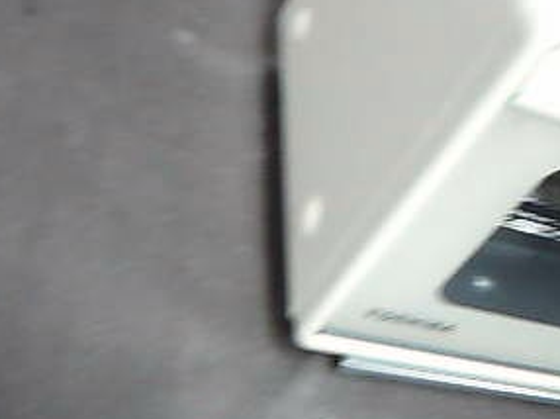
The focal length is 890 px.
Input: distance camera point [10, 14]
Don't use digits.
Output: Forty-six centimetres.
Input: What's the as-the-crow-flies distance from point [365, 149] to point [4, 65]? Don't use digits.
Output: Nineteen centimetres.
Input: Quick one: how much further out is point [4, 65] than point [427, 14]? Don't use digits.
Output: Thirteen centimetres.
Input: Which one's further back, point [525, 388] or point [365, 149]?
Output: Point [525, 388].
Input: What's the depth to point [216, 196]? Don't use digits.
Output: Forty-four centimetres.
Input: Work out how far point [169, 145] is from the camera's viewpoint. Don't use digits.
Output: Forty-five centimetres.
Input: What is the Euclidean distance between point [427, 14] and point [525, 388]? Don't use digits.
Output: Nineteen centimetres.
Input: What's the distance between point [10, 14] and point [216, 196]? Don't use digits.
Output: Thirteen centimetres.
